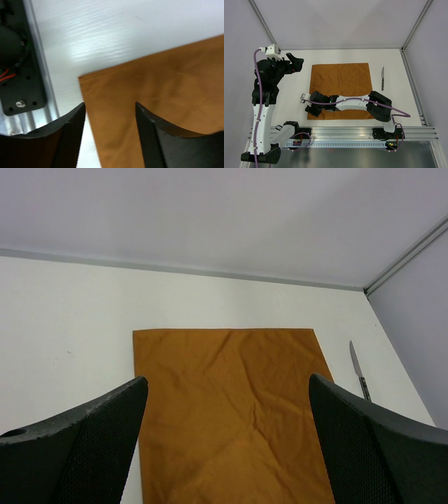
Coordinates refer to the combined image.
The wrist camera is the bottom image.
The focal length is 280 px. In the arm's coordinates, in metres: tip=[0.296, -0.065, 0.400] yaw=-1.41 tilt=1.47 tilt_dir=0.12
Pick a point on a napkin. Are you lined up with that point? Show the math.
Napkin: pixel (231, 406)
Where the gripper would land if lowered vertically: (148, 469)
Offset right in the picture ≈ 0.150 m
Offset up in the picture ≈ 0.128 m
Picture right, in the arm's axes = (cos(yaw), sin(yaw)) = (cos(-1.41), sin(-1.41)) = (0.160, -0.987)
Picture up, in the arm's axes = (-sin(yaw), cos(yaw)) = (0.987, 0.160)
Move = offset right · picture right + offset up · picture up = 0.150 · (0.160, -0.987) + 0.128 · (0.987, 0.160) = (0.150, -0.128) m
Target = tip + move = (0.296, -0.065) + (0.150, -0.128) = (0.446, -0.193) m
Length of the move = √(0.150² + (-0.128)²) = 0.197 m
Lined up (within 0.02 m)? 0.197 ≥ 0.02, so no
